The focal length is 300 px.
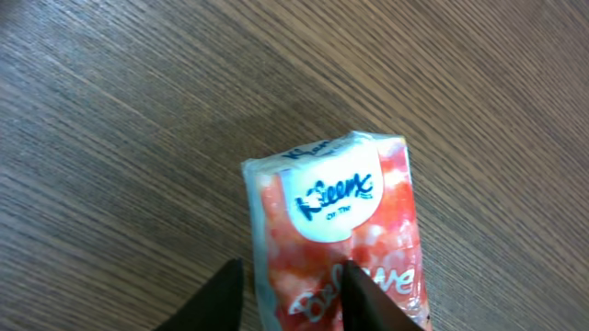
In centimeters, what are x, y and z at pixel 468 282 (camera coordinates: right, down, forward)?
(8.1, 5.4, 13.5)

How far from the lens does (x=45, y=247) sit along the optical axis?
0.092m

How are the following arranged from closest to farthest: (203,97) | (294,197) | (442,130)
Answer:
(294,197)
(203,97)
(442,130)

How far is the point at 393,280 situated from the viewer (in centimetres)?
9.0

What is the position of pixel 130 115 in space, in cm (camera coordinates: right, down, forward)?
(-5.3, -1.6, 9.7)

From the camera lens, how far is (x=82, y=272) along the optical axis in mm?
94

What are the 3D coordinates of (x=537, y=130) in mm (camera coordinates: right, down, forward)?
(120, -17, 144)

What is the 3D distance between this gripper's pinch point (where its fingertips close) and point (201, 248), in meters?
0.033

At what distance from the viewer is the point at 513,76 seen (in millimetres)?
139

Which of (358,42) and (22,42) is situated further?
(358,42)

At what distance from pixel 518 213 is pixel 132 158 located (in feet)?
0.554

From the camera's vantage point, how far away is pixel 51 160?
0.300 feet

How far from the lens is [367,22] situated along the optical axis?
0.119 meters

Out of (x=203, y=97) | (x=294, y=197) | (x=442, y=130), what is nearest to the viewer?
(x=294, y=197)

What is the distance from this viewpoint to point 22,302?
9.1cm

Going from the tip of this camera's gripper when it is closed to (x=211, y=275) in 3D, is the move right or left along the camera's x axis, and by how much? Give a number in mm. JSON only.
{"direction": "left", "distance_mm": 28}

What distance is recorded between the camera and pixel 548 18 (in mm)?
144

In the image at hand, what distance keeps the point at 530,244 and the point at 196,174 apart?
0.159 meters

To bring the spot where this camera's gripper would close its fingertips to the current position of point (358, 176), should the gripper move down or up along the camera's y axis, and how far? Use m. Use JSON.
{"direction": "up", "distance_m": 0.031}

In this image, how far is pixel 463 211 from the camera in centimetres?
13.3

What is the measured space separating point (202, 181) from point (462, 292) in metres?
0.124

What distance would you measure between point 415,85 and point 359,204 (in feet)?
0.226

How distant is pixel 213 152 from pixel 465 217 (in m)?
0.113

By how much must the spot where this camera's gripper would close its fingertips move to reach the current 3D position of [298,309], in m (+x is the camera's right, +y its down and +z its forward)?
(0.002, 0.005, -0.012)

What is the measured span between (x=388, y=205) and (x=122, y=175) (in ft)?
0.277

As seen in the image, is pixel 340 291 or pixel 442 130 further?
pixel 442 130

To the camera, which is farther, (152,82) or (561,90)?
(561,90)
